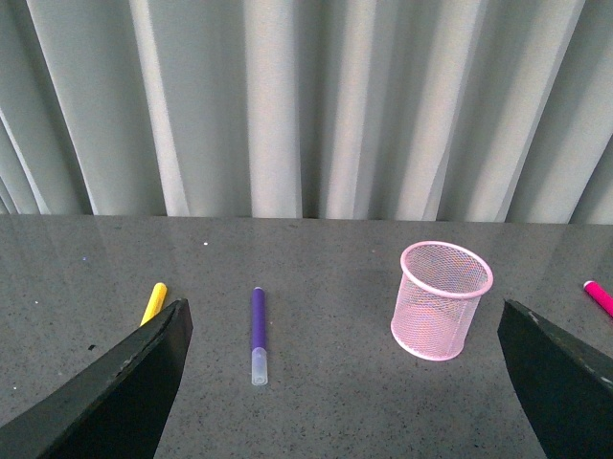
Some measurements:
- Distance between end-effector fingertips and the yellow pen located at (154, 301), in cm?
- 40.0 cm
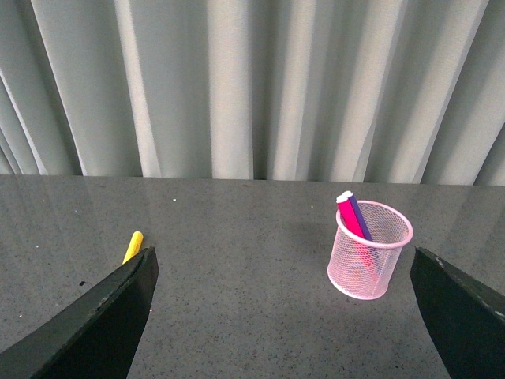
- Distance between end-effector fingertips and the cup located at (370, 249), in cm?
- 28.4 cm
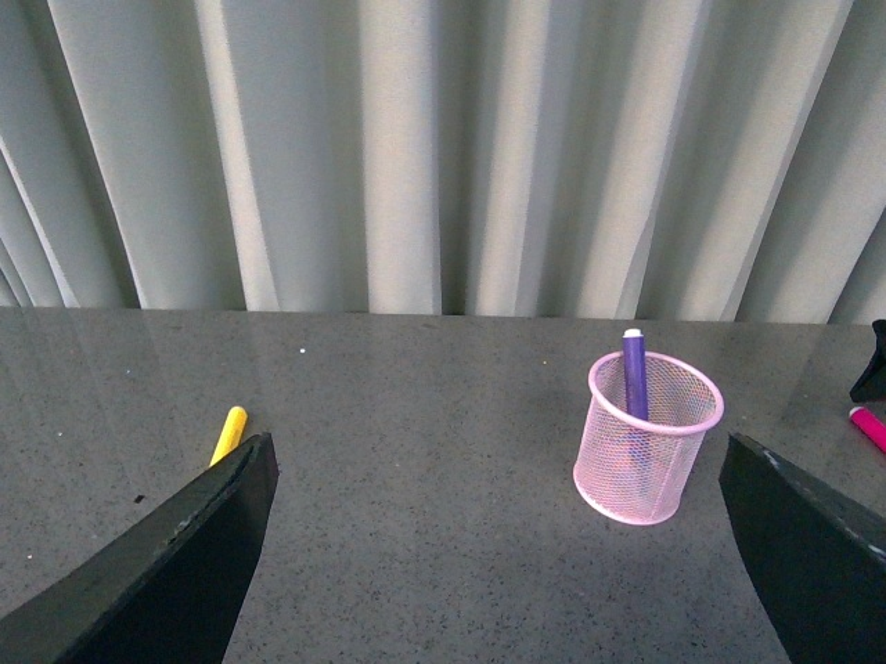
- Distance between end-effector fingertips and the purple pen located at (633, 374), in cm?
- 32.7 cm
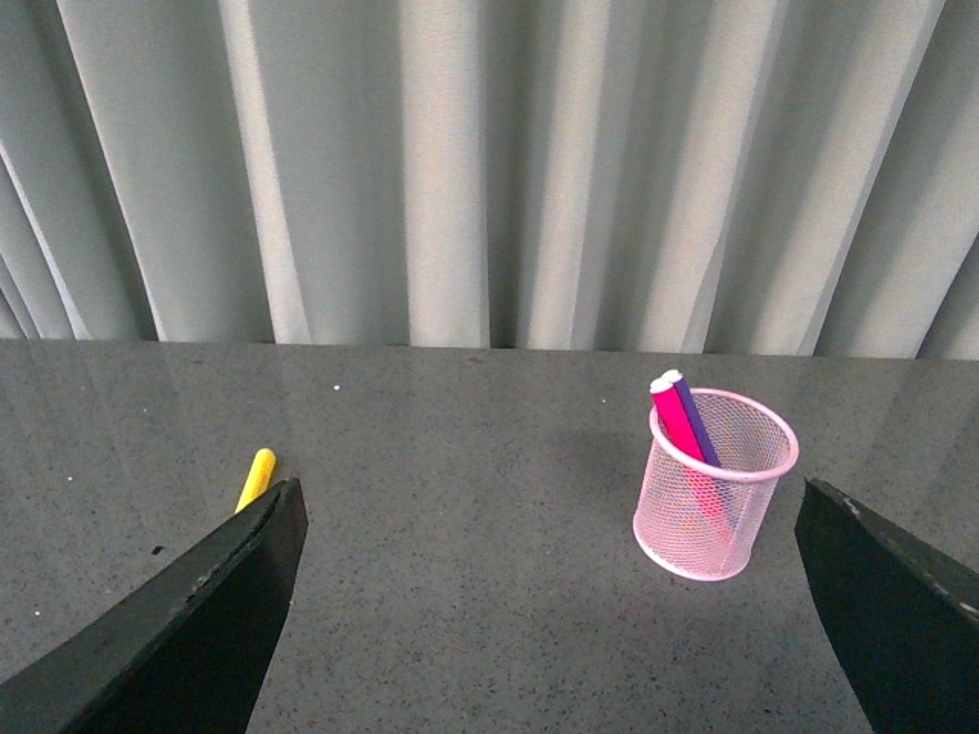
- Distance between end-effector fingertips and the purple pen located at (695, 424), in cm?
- 29.8 cm
